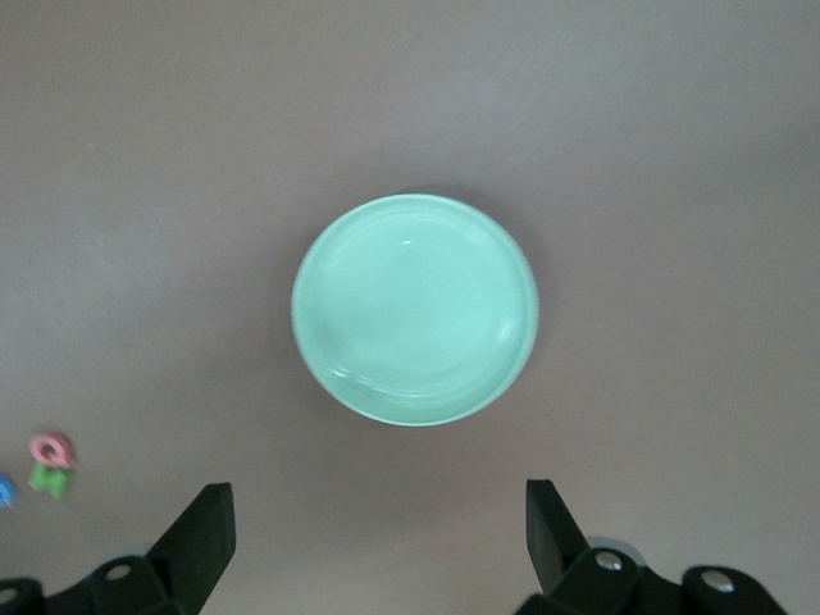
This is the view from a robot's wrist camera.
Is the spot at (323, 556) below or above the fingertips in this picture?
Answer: Below.
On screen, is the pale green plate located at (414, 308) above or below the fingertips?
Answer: Above.
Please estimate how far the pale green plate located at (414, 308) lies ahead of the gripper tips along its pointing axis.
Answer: 26.5 centimetres.
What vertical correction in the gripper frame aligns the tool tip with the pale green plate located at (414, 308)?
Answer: Up by 3.0 centimetres.
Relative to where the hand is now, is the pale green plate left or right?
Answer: Right.
